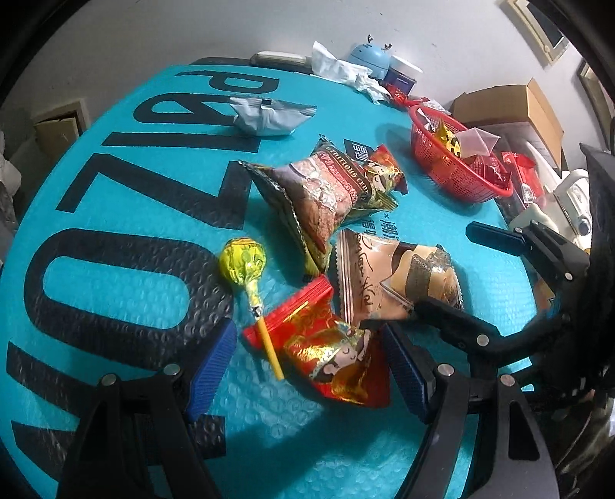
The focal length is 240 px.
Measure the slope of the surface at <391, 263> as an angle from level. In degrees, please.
4°
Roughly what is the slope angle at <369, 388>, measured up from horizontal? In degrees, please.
8°
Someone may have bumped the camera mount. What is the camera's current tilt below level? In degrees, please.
56°
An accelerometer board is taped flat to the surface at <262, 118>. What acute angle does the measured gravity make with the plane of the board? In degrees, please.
5°
